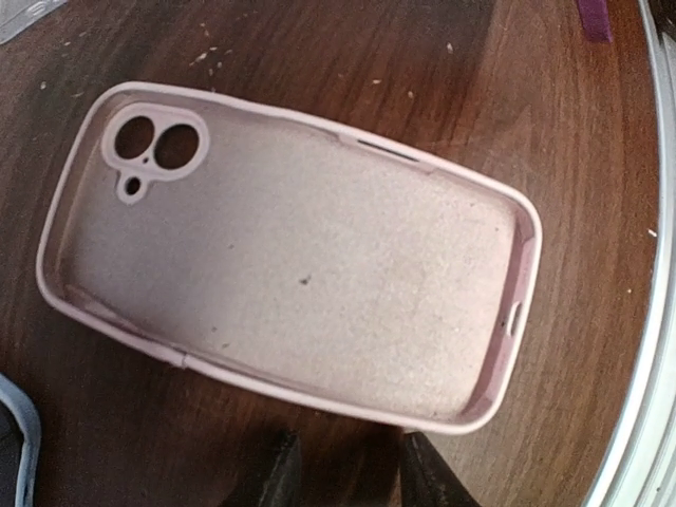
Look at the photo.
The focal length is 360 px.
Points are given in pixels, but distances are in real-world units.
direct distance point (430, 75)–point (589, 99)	79 millimeters
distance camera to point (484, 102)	114 millimeters
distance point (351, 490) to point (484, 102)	140 millimeters
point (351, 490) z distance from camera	97 millimeters
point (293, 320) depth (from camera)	97 millimeters
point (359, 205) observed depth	102 millimeters
